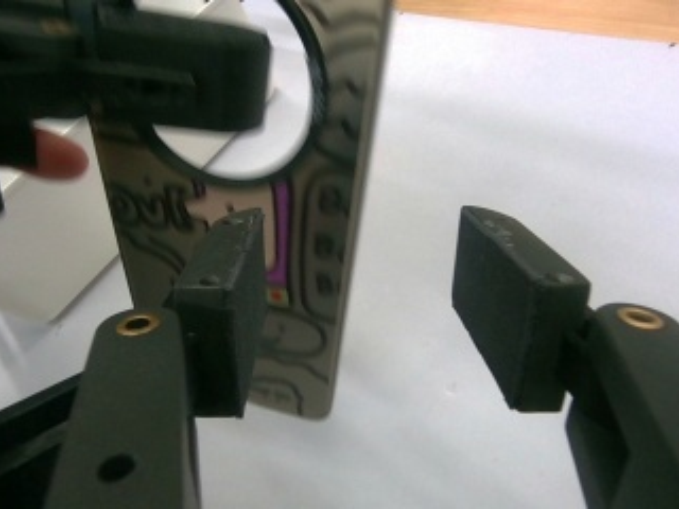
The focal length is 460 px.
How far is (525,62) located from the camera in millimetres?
315

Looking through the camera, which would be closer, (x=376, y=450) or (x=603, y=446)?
(x=603, y=446)

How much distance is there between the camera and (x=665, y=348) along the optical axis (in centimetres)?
6.6

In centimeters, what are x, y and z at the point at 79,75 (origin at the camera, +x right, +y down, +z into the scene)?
(-5.7, -3.9, 9.9)

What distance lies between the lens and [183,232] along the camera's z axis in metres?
0.15

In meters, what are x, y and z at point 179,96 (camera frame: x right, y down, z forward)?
(-0.038, -0.038, 0.108)

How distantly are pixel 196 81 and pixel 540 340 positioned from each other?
92 mm

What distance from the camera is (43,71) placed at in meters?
0.09

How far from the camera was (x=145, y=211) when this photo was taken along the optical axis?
149mm

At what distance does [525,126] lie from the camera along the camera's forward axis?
11.30 inches

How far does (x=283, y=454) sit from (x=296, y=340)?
0.10 meters

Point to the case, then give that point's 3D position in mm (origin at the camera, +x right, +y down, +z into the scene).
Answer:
(346, 128), at (2, -33, 120)

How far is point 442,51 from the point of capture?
1.145 feet

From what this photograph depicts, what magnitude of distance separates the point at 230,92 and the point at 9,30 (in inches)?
1.77

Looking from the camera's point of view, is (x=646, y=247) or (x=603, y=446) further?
(x=646, y=247)

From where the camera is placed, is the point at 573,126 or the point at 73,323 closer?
the point at 573,126

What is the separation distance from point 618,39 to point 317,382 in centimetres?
29.4

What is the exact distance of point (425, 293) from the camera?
24.9 centimetres
